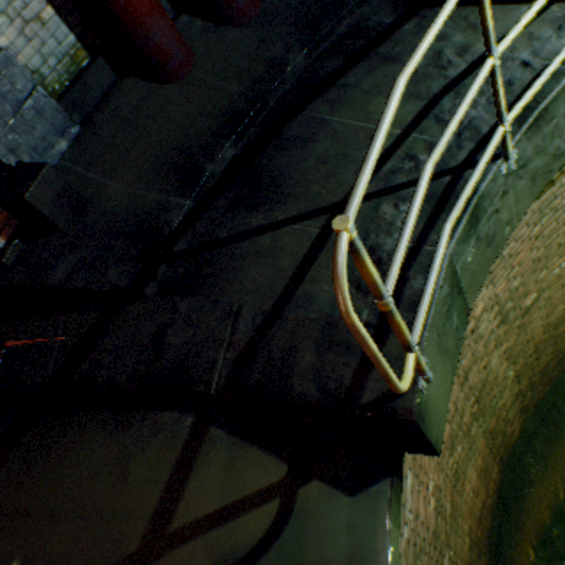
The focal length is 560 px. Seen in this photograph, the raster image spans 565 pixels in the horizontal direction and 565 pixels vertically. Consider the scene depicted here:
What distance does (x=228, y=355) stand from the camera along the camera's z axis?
3506 mm

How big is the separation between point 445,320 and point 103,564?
243cm

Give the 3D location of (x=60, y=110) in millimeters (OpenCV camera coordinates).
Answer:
(-1828, -1415, 4598)

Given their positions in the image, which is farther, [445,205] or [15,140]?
[15,140]

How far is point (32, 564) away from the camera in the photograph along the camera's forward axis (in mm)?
3458

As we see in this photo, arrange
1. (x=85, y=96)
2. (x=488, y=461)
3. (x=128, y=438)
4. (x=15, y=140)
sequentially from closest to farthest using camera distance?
(x=128, y=438)
(x=15, y=140)
(x=85, y=96)
(x=488, y=461)

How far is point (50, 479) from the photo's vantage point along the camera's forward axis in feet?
12.3

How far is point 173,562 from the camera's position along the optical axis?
3094mm

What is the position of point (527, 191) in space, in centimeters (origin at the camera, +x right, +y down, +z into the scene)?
(162, -60, 379)

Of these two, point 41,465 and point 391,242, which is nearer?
point 391,242

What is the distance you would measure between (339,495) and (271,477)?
404 mm

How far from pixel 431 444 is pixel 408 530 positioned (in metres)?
1.02

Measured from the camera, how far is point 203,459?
3.38 m

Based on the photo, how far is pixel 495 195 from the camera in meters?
3.47

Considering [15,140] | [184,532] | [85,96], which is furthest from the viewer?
[85,96]

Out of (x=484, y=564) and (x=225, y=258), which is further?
(x=484, y=564)

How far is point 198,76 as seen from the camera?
4.93 meters

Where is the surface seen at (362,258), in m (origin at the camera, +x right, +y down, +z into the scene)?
(0.29, -0.09, 2.08)

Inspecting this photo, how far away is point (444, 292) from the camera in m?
3.16

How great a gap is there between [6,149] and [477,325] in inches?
162

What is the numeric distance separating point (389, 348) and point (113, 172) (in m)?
2.83

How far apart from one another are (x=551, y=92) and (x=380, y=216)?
127 cm

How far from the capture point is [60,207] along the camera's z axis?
430 cm
